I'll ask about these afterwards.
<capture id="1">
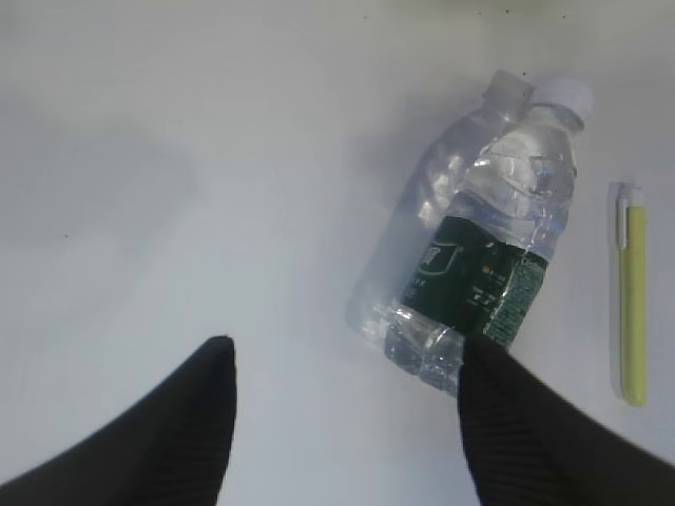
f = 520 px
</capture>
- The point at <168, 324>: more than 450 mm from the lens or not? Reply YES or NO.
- NO
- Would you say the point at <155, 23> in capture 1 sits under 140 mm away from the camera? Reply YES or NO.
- NO
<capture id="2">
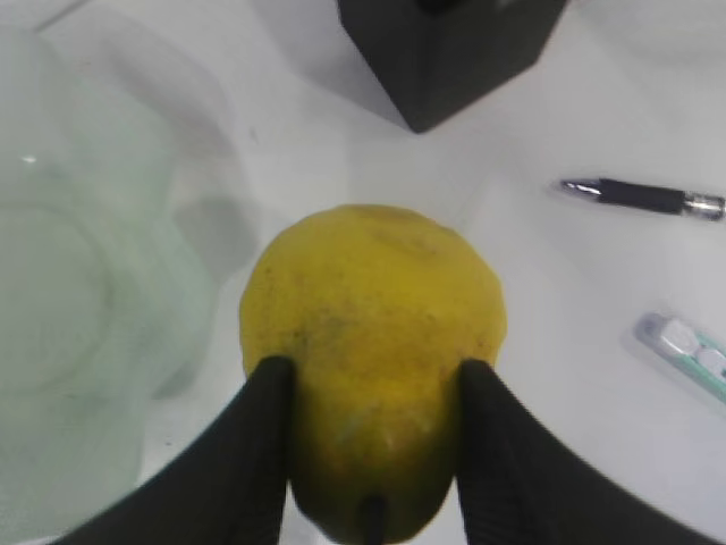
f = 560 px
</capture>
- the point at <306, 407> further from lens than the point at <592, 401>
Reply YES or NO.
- NO
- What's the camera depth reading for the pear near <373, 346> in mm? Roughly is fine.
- 105 mm
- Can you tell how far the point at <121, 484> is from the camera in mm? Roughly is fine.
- 257 mm
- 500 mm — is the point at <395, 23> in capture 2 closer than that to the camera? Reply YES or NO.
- YES
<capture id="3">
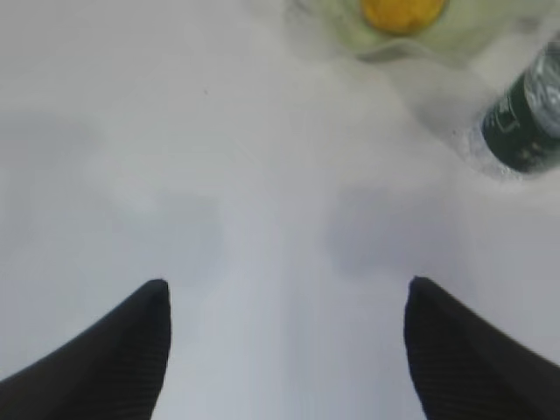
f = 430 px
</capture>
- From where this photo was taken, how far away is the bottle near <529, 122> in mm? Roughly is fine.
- 243 mm
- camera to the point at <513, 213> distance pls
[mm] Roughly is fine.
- 301 mm
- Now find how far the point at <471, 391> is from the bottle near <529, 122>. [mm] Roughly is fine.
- 206 mm
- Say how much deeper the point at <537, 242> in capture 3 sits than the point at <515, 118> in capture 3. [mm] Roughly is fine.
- 42 mm
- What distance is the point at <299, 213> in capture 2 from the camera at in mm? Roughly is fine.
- 269 mm
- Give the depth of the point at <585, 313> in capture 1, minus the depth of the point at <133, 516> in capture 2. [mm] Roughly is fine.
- 247 mm
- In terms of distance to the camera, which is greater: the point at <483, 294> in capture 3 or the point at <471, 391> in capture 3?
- the point at <483, 294> in capture 3
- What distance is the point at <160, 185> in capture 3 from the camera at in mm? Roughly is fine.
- 315 mm
